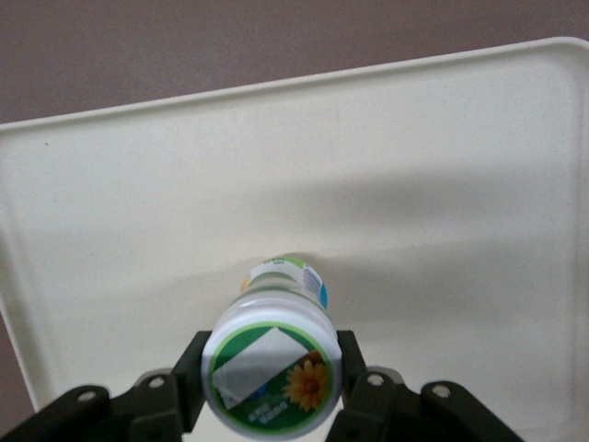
Q1. Going by depth from the camera, is the green gum at [271, 367] the nearer one relative to the spot at pixel [201, 75]?
A1. Yes

Q2. What's the camera depth reading for the spot at pixel [103, 130]? Reply in plain English.
A2. Approximately 21.4 centimeters.

Q3. How much distance separates the camera from the spot at pixel [418, 121]? Reply in plain English.
A3. Around 20.5 centimeters.

Q4. Give an estimate of the distance between the green gum at [271, 367] and the spot at pixel [201, 75]. Reply in plain English.
A4. ~16.7 centimeters

Q5. The spot at pixel [438, 291] is how far from the camera? Reply in plain English.
A5. About 22.6 centimeters from the camera.

Q6. Work out how much farther the spot at pixel [372, 250] lies from the camera than the spot at pixel [311, 356] does. Reply in plain English.
A6. The gap is 9.9 centimeters.

Q7. I want to know how far the spot at pixel [23, 182] is from the spot at pixel [103, 130]. Reply in plain English.
A7. My estimate is 6.5 centimeters.

Q8. Give the depth of the spot at pixel [23, 182] relative to the camera. Reply in plain English.
A8. Roughly 22.3 centimeters.

